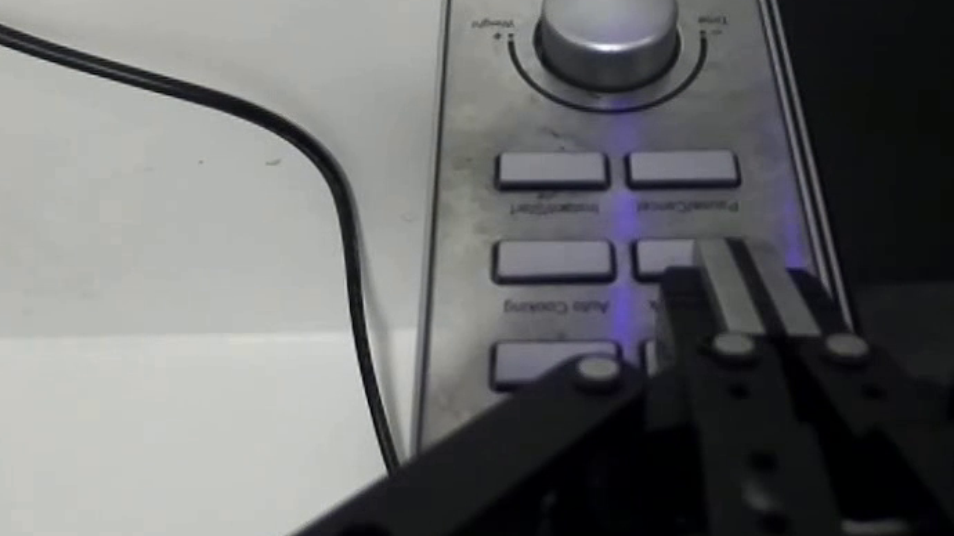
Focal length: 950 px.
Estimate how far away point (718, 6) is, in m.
0.224
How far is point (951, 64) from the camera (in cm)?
21.6
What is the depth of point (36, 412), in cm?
48.9
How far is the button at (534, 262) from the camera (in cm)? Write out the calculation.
Physical size ≈ 2.3 cm
Edges: (492, 262), (614, 262)
Size in the image = 614 - 492 = 122 px
Depth = focal length · physical size / size in the image = 950 · 2.3 / 122 = 17.9 cm
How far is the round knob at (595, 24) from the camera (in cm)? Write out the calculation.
Physical size ≈ 3.0 cm
Edges: (539, 24), (675, 24)
Size in the image = 675 - 539 = 136 px
Depth = focal length · physical size / size in the image = 950 · 3.0 / 136 = 21.0 cm
